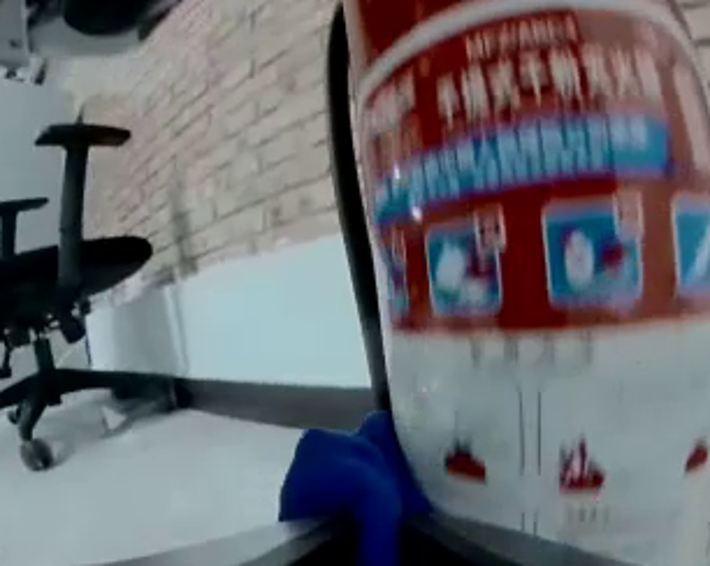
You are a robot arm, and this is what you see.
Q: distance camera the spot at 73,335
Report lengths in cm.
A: Approximately 81.5 centimeters.
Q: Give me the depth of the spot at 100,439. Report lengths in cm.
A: Approximately 64.9 centimeters.
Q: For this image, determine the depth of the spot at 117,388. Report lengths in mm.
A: Approximately 855 millimeters.
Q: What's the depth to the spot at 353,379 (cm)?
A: Approximately 51.6 centimeters.
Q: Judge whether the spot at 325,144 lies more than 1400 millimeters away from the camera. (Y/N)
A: N.
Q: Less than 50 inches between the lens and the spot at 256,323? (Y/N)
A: Y.
